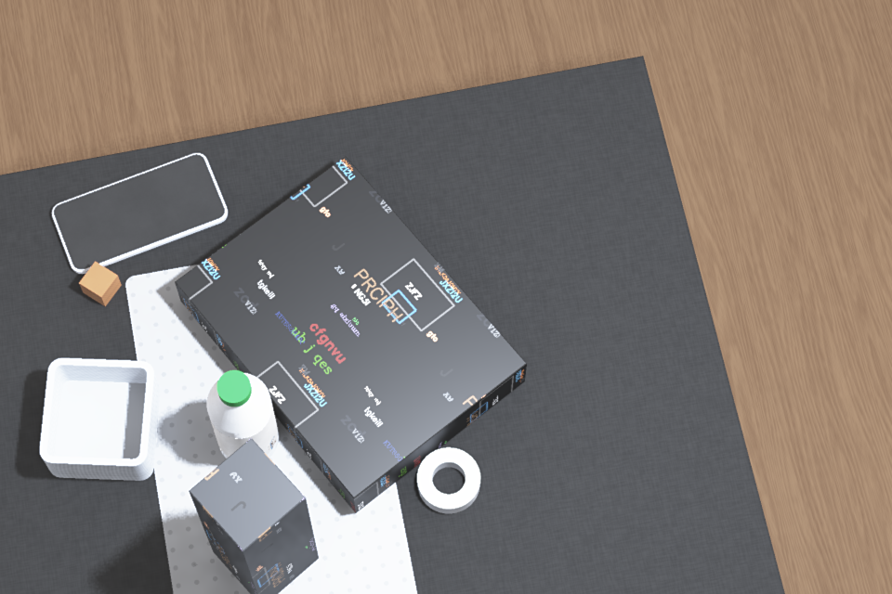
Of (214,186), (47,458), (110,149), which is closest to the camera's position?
(47,458)

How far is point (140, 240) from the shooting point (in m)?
2.159

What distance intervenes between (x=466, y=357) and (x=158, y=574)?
0.350 meters

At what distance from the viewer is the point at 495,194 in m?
2.186

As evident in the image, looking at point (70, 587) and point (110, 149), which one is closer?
point (70, 587)

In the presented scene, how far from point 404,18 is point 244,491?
1.545 metres

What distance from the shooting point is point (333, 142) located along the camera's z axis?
2.205 m

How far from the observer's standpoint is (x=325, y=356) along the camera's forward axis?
81.36 inches

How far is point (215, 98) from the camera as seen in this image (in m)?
3.236

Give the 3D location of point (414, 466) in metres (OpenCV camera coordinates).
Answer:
(-0.029, 0.160, 2.083)

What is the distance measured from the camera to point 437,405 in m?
2.050

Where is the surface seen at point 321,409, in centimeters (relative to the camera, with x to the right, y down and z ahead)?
(-11.5, 10.5, 204.9)

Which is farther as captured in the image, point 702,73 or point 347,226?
point 702,73

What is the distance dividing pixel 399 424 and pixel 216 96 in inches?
50.99

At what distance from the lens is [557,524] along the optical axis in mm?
2070

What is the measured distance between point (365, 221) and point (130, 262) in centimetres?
23.9

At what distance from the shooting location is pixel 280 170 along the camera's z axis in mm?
2194
